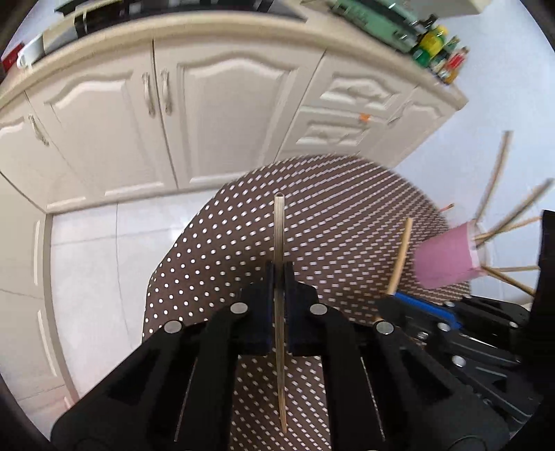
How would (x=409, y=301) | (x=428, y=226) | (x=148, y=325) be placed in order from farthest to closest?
(x=428, y=226)
(x=148, y=325)
(x=409, y=301)

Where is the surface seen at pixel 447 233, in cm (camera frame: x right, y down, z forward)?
(23.4, 2.7, 22.9)

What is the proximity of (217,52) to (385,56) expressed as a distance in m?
0.458

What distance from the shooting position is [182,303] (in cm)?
17.9

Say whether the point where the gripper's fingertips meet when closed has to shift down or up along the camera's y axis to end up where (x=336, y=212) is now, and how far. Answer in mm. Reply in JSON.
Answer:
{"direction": "up", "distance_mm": 36}

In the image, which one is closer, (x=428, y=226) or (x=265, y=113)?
(x=428, y=226)

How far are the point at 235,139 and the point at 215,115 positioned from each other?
0.134m

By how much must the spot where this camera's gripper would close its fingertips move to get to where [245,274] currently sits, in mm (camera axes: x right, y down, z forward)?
(-33, 26, 77)

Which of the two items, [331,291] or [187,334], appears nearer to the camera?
[187,334]

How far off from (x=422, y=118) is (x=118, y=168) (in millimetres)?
1247

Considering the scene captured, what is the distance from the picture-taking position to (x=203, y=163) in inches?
29.38

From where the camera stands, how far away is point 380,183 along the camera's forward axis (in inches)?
12.33

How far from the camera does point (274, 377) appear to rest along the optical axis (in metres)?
0.171

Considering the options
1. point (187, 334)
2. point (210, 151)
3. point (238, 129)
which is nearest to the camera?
point (187, 334)

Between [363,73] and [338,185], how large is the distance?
0.451 m

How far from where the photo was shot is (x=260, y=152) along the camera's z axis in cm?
77.4

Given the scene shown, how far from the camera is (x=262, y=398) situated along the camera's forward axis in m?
0.158

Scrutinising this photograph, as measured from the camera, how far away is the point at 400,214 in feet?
0.983

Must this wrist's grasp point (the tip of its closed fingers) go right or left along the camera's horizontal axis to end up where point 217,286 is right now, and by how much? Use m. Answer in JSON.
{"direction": "left", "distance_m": 0.059}

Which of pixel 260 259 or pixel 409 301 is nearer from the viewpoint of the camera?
pixel 409 301

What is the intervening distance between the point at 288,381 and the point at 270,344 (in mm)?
165

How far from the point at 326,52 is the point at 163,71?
1.287ft

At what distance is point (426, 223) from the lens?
31.3 cm

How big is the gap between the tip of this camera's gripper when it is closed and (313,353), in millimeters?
69

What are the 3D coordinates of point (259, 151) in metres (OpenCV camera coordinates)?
(-0.069, -0.232, 0.768)

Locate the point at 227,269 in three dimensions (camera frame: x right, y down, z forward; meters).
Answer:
(-0.051, 0.055, 0.205)

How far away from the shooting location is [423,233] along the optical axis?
0.301m
